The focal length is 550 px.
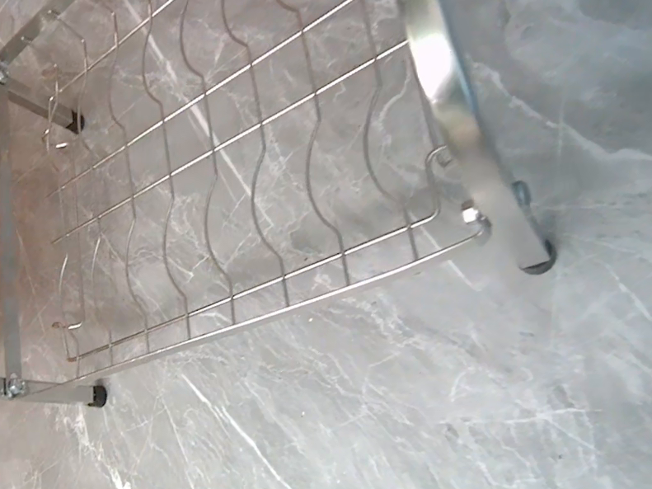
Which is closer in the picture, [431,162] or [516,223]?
[516,223]

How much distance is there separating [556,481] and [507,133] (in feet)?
0.52

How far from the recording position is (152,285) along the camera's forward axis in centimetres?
39.7

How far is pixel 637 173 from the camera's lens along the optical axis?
0.28 metres

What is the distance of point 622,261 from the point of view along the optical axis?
0.28 m

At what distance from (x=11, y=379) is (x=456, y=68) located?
30.9 centimetres

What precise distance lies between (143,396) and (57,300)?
0.13 meters

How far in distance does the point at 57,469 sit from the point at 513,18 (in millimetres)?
422

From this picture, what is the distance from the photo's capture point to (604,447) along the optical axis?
26.1 centimetres

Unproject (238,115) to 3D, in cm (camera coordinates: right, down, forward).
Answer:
(-6.4, -8.2, 39.4)

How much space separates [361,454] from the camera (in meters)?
0.30

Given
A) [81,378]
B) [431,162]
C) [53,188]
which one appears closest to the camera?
[431,162]

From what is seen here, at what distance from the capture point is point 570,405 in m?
0.27

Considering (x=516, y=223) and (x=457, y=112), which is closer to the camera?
(x=457, y=112)

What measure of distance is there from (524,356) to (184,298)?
21.5 cm

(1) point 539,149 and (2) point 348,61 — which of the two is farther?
(2) point 348,61

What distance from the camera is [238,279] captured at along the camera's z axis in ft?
1.20

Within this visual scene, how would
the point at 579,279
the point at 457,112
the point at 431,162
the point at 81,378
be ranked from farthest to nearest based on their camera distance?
the point at 81,378 > the point at 431,162 > the point at 579,279 > the point at 457,112

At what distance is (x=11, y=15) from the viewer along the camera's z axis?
1.854 ft

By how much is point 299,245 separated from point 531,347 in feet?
0.46

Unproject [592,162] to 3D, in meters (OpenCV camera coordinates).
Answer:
(0.117, -0.032, 0.292)

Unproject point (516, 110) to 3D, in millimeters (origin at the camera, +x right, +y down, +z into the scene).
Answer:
(90, -60, 314)

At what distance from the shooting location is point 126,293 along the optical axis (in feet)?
1.34
